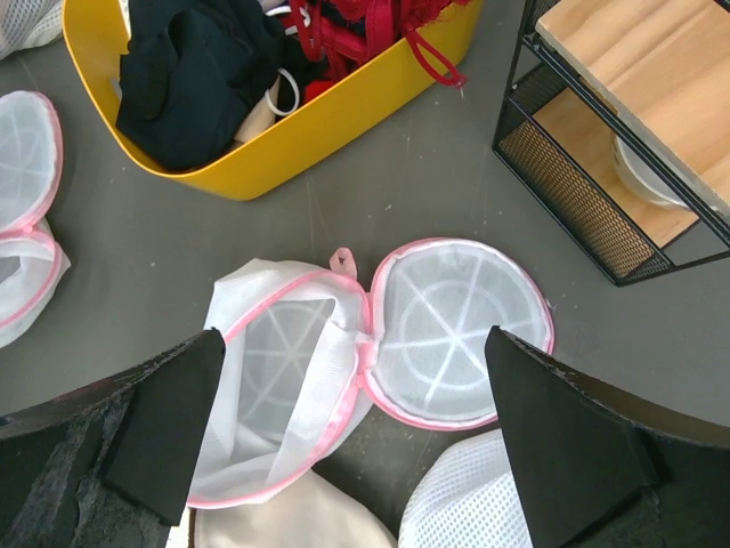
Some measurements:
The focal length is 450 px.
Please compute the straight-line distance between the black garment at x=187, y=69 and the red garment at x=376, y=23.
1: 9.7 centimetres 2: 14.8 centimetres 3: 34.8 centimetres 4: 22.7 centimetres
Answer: 2
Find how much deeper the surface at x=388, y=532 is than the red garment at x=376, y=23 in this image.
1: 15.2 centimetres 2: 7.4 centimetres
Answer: 2
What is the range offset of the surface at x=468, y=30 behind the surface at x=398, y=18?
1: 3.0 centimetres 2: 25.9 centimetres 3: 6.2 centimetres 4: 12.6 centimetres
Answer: 3
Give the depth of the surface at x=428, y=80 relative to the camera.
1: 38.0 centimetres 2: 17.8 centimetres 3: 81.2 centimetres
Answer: 1
